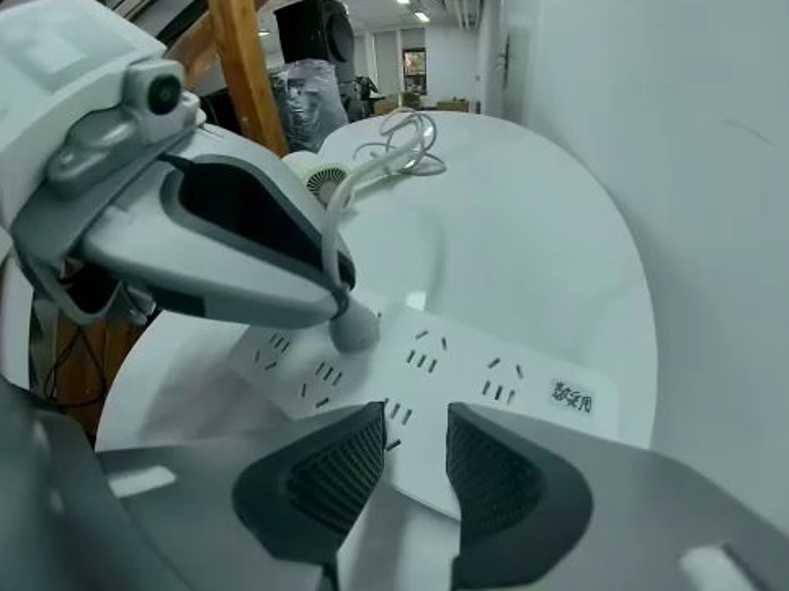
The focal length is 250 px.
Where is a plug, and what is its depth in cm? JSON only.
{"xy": [355, 325], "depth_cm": 12.9}
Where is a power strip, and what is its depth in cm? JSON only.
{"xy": [502, 381], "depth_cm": 12.0}
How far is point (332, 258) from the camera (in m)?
0.10
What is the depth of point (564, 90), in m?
0.44
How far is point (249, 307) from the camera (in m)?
0.08
